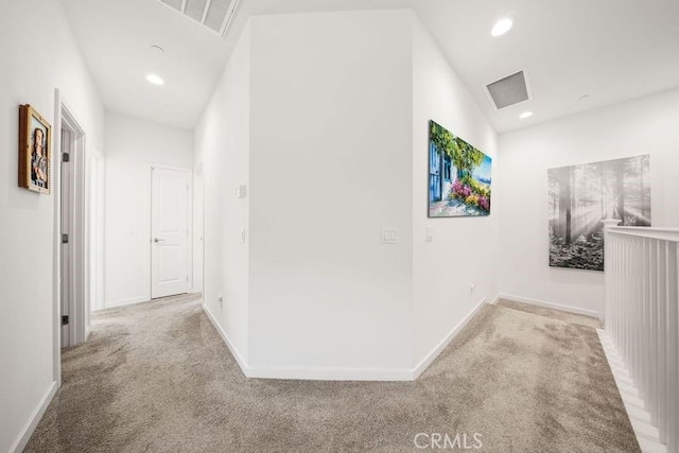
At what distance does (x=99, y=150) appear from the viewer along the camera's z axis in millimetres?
3248

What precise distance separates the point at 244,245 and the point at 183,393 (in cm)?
109

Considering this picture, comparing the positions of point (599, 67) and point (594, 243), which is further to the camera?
point (594, 243)

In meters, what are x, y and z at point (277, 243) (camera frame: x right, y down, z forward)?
(-0.47, 0.13, 1.89)

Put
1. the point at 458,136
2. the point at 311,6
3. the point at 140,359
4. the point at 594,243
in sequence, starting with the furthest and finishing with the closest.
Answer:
1. the point at 594,243
2. the point at 458,136
3. the point at 140,359
4. the point at 311,6

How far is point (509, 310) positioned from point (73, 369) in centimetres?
466

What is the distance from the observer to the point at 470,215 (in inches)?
114

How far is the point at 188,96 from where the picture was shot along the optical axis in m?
3.12

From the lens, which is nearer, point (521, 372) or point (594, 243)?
point (521, 372)

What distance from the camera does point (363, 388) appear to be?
1774mm

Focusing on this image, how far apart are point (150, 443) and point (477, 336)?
274 centimetres

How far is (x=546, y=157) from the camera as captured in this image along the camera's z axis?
365cm

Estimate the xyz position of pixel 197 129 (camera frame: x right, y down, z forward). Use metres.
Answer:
(-2.16, -1.47, 3.81)

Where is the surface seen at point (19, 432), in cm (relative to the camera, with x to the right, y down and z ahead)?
(-166, 107, 130)

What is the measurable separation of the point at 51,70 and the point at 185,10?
40.2 inches

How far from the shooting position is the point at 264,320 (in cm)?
190

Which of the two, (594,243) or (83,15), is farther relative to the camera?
(594,243)

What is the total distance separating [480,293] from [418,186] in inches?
85.0

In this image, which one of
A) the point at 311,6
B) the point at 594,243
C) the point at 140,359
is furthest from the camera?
the point at 594,243

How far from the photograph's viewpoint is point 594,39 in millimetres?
2109

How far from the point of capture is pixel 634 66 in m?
2.44

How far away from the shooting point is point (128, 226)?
145 inches

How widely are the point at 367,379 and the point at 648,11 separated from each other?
11.2 ft
